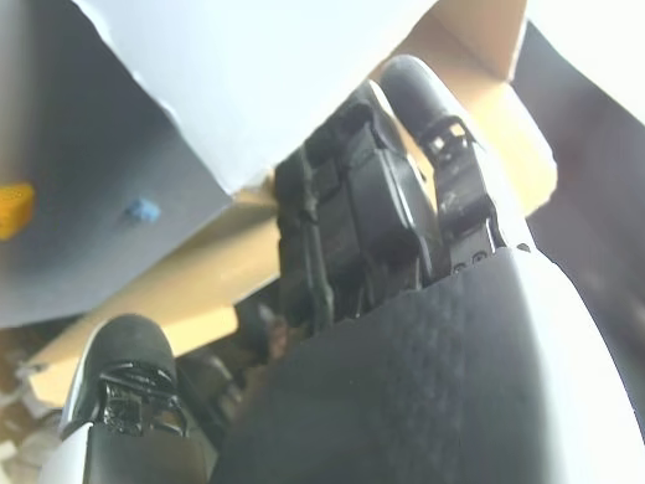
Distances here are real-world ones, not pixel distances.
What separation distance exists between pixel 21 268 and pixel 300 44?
0.362m

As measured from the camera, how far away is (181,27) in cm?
15.1

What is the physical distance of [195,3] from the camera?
0.490 feet

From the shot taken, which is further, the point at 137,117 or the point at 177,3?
the point at 137,117

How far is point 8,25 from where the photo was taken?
0.209 m

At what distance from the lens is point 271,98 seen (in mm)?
137

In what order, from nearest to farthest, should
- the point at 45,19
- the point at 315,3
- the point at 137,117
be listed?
the point at 315,3 → the point at 45,19 → the point at 137,117

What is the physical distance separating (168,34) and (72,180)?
22.4 centimetres

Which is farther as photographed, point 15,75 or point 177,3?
point 15,75

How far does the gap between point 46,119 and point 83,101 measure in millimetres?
26

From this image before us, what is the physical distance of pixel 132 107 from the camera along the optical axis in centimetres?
30.8

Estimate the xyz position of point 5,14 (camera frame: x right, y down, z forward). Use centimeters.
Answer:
(-15.9, -11.5, 20.4)

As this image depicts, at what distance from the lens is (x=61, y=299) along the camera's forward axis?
0.450 meters

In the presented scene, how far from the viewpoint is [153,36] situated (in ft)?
0.511

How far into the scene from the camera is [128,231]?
0.438 m

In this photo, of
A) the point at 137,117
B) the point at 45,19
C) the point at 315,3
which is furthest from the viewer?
the point at 137,117

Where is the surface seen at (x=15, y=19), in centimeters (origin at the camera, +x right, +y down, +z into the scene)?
(-15.8, -11.5, 20.9)

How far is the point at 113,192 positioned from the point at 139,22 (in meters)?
0.249

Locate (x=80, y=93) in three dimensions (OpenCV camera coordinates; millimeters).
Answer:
(-159, -97, 270)

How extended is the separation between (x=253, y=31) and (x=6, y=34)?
0.162 m

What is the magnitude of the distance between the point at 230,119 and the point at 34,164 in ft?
0.741

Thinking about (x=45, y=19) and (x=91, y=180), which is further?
(x=91, y=180)

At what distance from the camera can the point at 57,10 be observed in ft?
0.722
